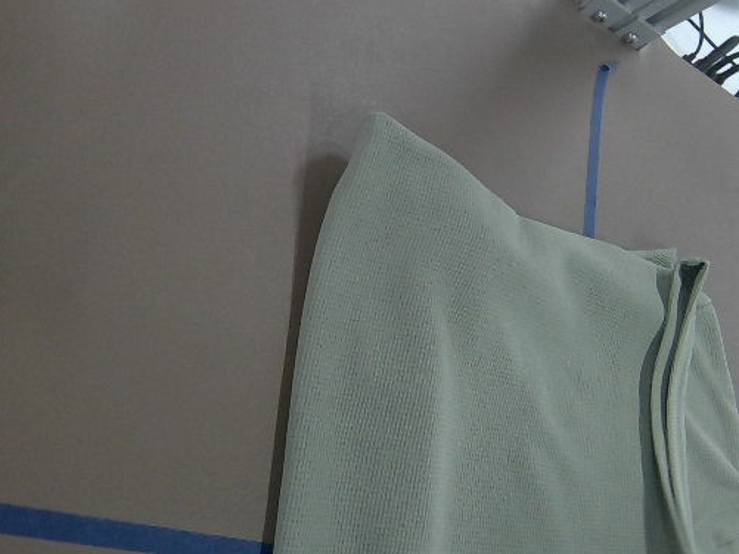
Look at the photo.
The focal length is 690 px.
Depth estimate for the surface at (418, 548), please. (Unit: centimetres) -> 31.6 centimetres.
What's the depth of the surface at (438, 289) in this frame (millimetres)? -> 367 millimetres.
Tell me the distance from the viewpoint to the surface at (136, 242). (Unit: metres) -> 0.283 metres.
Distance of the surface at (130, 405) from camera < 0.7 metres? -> Yep.
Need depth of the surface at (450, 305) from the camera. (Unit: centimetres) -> 36.9 centimetres.
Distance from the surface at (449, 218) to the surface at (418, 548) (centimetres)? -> 17.1 centimetres.
